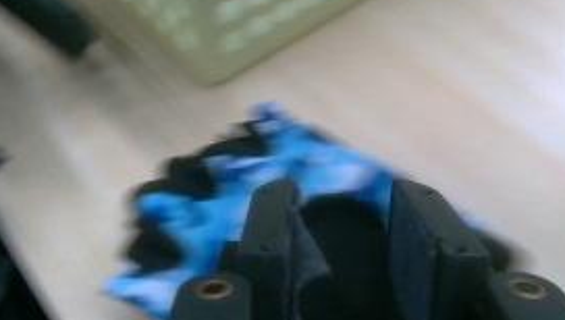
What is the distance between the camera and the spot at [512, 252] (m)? About 0.163m.
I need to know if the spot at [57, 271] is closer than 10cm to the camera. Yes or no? No.
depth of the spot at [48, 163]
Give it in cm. About 18.9cm.
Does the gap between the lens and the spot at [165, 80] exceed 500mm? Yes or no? No.
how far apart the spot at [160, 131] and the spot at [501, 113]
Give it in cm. About 15.2cm apart.
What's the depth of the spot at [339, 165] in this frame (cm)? 15.9cm.
